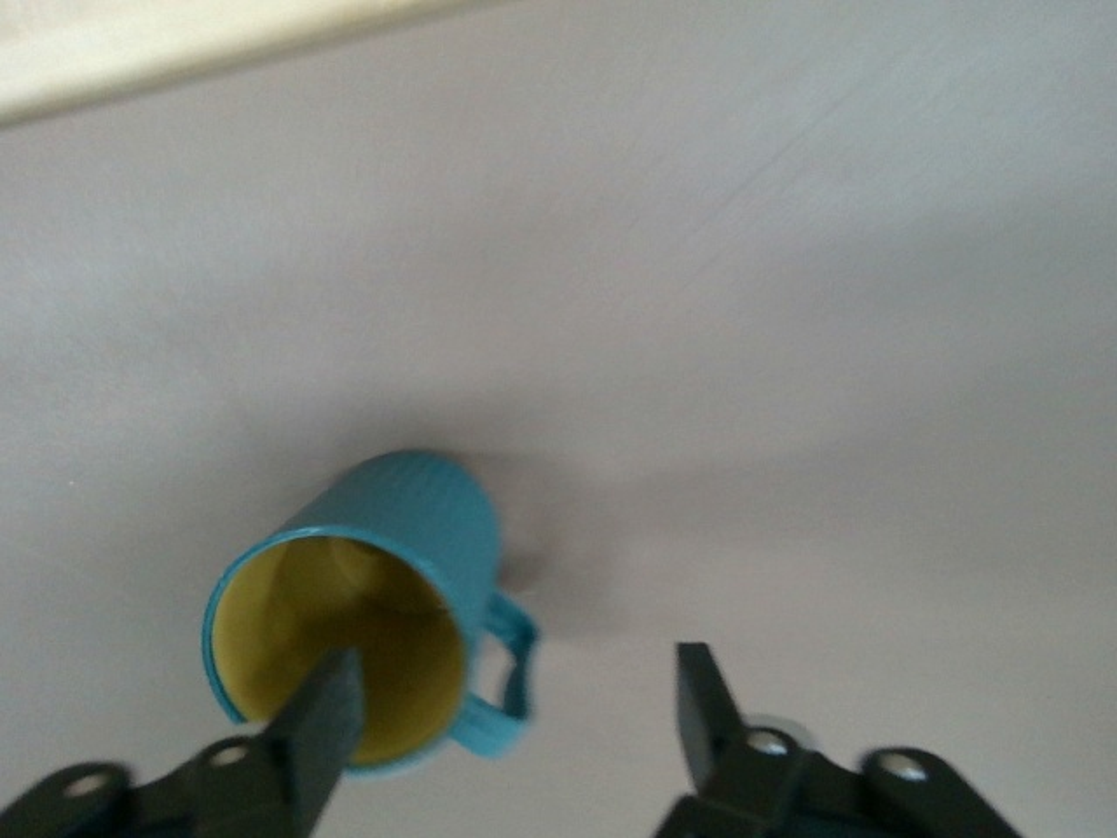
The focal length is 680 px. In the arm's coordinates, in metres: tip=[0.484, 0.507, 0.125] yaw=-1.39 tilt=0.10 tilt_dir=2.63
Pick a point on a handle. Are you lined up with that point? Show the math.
Handle: pixel (486, 728)
Spot straight below the gripper: (554, 503)
Offset right in the picture ~ -0.019 m
Offset up in the picture ~ -0.054 m
Picture right, in the arm's axes = (cos(yaw), sin(yaw)) = (cos(-1.39), sin(-1.39)) = (0.180, -0.984)
Picture up, in the arm's axes = (-sin(yaw), cos(yaw)) = (0.984, 0.180)
Move = offset right * picture right + offset up * picture up = -0.019 * (0.180, -0.984) + (-0.054) * (0.984, 0.180) = (-0.057, 0.009) m
New position = tip + move = (0.484, 0.507) + (-0.057, 0.009) = (0.427, 0.516) m
Length of the move = sqrt((-0.057)**2 + 0.009**2) = 0.058 m
Lined up (within 0.02 m)? 0.058 >= 0.02, so no
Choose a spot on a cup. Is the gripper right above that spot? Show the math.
Cup: pixel (381, 568)
Spot straight below the gripper: (554, 503)
Offset right in the picture ~ -0.071 m
Offset up in the picture ~ -0.024 m
Picture right, in the arm's axes = (cos(yaw), sin(yaw)) = (cos(-1.39), sin(-1.39)) = (0.180, -0.984)
Picture up, in the arm's axes = (-sin(yaw), cos(yaw)) = (0.984, 0.180)
Move = offset right * picture right + offset up * picture up = -0.071 * (0.180, -0.984) + (-0.024) * (0.984, 0.180) = (-0.036, 0.066) m
New position = tip + move = (0.484, 0.507) + (-0.036, 0.066) = (0.448, 0.573) m
Length of the move = sqrt((-0.036)**2 + 0.066**2) = 0.075 m
Lined up (within 0.02 m)? 0.075 >= 0.02, so no
